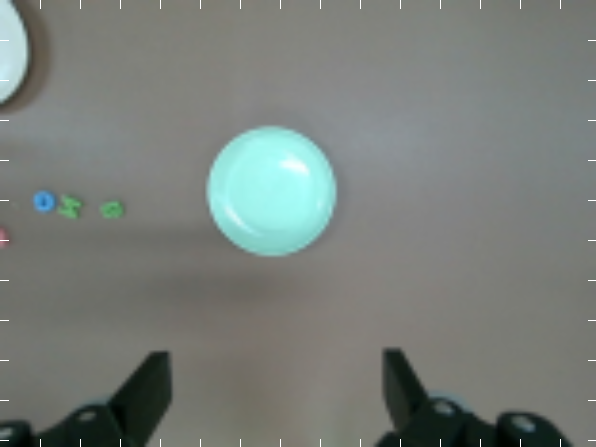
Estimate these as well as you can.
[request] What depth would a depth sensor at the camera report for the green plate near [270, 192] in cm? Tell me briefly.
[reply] It's about 58.4 centimetres away.
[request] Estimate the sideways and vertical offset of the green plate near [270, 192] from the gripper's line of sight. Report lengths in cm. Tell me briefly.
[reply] Just 3.3 centimetres to the left and 6.3 centimetres up.
